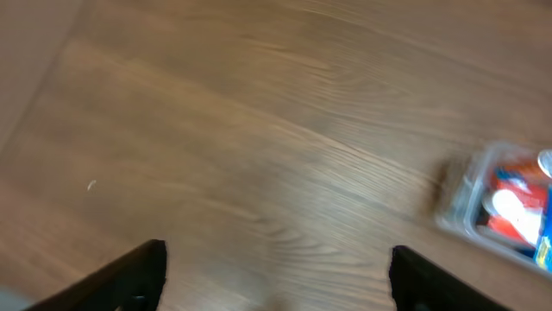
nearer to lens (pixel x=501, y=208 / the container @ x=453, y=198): Pixel x=501, y=208.
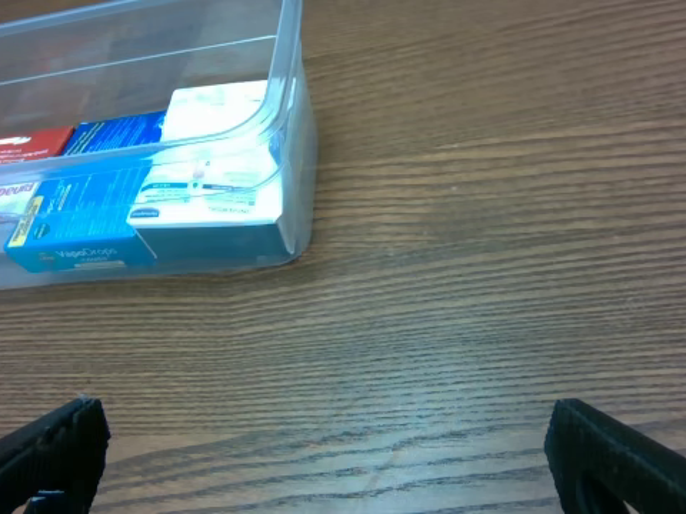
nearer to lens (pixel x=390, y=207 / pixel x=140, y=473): Pixel x=140, y=473.
